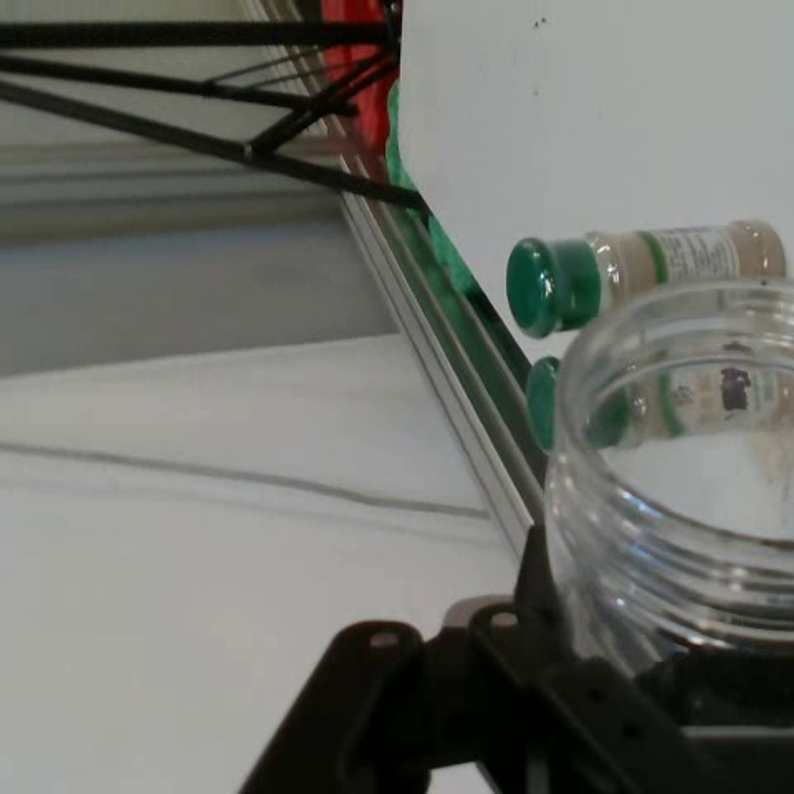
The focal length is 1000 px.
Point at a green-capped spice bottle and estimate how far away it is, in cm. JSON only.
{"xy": [561, 282], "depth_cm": 35.2}
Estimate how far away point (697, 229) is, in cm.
38.6
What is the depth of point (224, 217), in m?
1.165
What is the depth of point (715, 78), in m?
0.418
